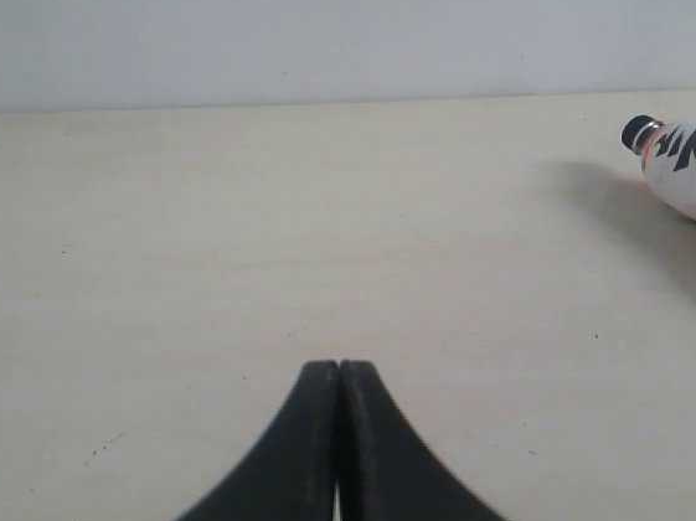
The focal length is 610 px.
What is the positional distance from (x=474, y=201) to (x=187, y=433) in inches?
11.53

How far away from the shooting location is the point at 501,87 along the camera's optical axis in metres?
0.674

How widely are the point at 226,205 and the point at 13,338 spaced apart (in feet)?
0.605

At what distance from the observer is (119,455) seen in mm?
310

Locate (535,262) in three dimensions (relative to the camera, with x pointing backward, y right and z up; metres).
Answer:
(-0.433, 0.132, -0.001)

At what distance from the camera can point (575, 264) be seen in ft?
1.412

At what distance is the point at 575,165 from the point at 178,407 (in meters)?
0.398

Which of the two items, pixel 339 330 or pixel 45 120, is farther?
pixel 45 120

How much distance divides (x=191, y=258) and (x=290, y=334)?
110mm

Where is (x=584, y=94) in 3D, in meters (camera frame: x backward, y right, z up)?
(-0.675, 0.260, 0.182)

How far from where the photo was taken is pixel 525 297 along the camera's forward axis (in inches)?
15.87

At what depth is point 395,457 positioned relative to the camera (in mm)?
82

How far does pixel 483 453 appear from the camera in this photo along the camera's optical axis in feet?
1.017

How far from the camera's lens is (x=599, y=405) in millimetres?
333

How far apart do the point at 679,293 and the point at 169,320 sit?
1.081ft

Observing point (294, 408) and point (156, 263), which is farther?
point (156, 263)

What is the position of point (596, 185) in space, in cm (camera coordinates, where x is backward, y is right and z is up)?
(-51.8, 20.8, 6.3)

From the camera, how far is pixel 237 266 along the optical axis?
43.1cm

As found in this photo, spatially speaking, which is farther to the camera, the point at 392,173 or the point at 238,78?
the point at 238,78

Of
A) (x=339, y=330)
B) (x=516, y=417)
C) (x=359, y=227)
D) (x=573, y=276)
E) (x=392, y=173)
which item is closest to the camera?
(x=516, y=417)

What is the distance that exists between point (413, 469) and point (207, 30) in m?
0.604

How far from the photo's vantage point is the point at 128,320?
1.275 ft

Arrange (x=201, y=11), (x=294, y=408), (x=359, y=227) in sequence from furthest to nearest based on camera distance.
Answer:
1. (x=201, y=11)
2. (x=359, y=227)
3. (x=294, y=408)
